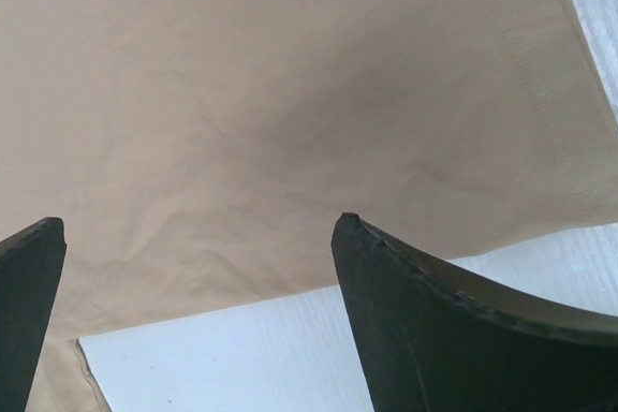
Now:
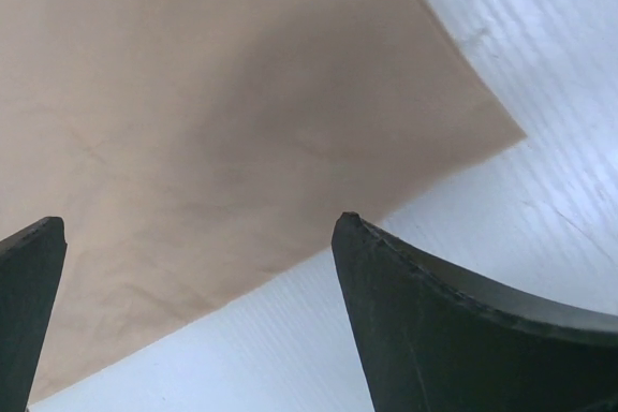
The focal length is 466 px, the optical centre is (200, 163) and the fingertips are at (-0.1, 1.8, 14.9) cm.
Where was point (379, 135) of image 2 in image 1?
[504, 176]
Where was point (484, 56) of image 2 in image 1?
out of view
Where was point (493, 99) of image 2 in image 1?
out of view
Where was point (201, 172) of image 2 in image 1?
[313, 167]
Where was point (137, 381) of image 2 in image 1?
[196, 339]
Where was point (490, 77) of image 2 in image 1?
out of view
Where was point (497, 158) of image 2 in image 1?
out of view
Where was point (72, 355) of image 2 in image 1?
[139, 302]
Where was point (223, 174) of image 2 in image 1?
[333, 174]
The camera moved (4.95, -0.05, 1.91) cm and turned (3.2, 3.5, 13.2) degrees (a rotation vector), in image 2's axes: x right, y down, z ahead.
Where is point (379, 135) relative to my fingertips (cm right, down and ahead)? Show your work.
In image 1: (504, 176)
Lens distortion: small
Corrected for the turn = (504, 176) rotated by (-3.2, -3.5, -13.2) degrees = (463, 137)
Shift in x = 463 - 379 = 84 px
Pixels from centre = 463 - 200 = 263 px
Depth = (focal length * move right - pixels from centre * move ahead) / shift = (466 * 4.95 - 263 * 1.91) / 84 = (2306.7 - 502.33) / 84 = 1804.37 / 84 = 21.5 cm
Right of the camera = (x - centre x) * depth / focal length = (379 - 200) * 21.5 / 466 = 8.3 cm
Down from the camera = (y - centre y) * depth / focal length = (135 - 163) * 21.5 / 466 = -1.3 cm
From the fingertips = (right, down, depth) - fingertips = (8.3, -1.3, 21.5) - (-0.1, 1.8, 14.9) = (8.4, -3.1, 6.6) cm
If I closed now, would that point be between the fingertips? no
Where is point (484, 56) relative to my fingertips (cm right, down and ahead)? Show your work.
In image 1: out of view, so can't triangulate
Estimated depth: about 18.3 cm
Right of the camera = (x - centre x) * depth / focal length = (484 - 200) * 18.3 / 466 = 11.2 cm
Down from the camera = (y - centre y) * depth / focal length = (56 - 163) * 18.3 / 466 = -4.2 cm
From the fingertips = (right, down, depth) - fingertips = (11.2, -4.2, 18.3) - (-0.1, 1.8, 14.9) = (11.3, -6.0, 3.4) cm
If I closed now, would that point be between the fingertips? no
